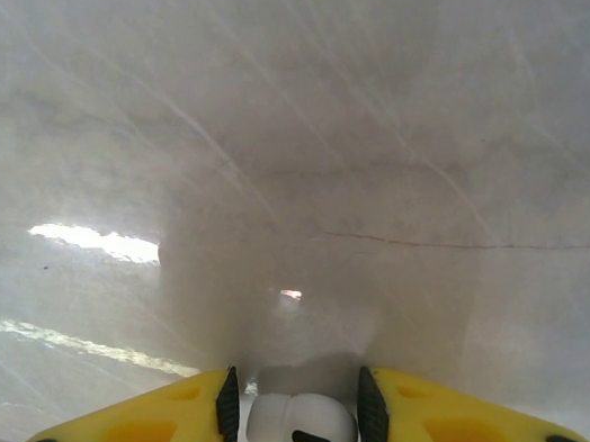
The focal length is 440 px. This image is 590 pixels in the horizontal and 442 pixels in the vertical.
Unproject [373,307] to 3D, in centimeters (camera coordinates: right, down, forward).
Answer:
(1.5, 1.6, 8.3)

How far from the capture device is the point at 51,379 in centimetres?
9.8

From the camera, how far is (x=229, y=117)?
69 millimetres

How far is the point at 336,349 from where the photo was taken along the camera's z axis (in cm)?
8.8

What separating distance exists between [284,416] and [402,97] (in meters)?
0.06

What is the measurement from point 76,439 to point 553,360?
86 millimetres

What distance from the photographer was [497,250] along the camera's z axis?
76 millimetres

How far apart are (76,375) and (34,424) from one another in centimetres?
2.3

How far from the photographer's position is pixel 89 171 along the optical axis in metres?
0.07

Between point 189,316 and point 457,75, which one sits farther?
point 189,316

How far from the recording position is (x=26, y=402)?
0.332 feet

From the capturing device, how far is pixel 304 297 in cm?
8.3

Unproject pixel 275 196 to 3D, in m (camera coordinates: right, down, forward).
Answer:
(-0.003, -0.004, 0.074)

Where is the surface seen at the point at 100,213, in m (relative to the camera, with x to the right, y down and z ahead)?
(-0.034, -0.001, 0.078)

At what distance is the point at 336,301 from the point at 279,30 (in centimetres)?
4.8

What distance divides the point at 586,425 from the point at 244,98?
0.10 metres

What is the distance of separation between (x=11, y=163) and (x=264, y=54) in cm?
4.7

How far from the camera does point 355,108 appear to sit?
67mm

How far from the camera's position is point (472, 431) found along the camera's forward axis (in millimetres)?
69

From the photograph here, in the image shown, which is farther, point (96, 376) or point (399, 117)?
point (96, 376)
